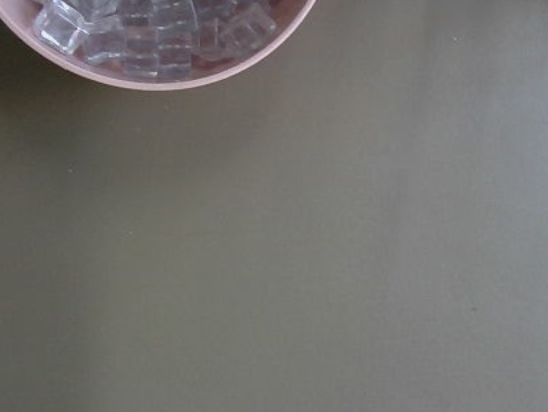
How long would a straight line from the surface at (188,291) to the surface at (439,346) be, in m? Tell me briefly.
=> The straight-line distance between the surface at (188,291) and the surface at (439,346) is 0.184 m.
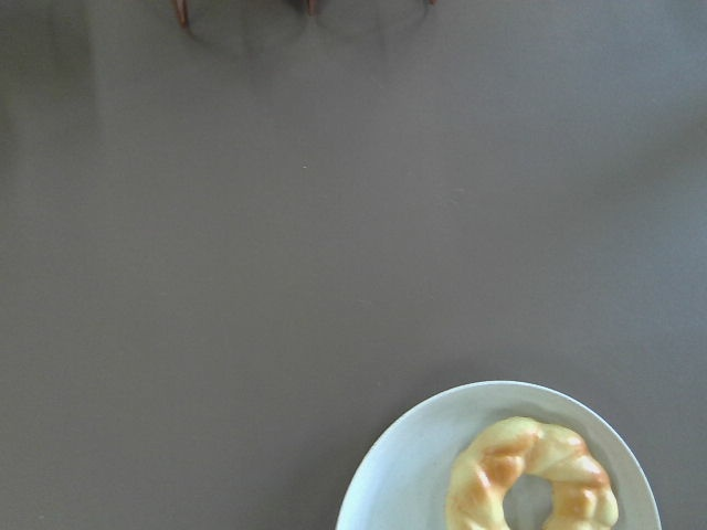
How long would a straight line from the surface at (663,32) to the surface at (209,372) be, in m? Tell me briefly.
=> The straight-line distance between the surface at (663,32) and the surface at (209,372) is 0.411 m.
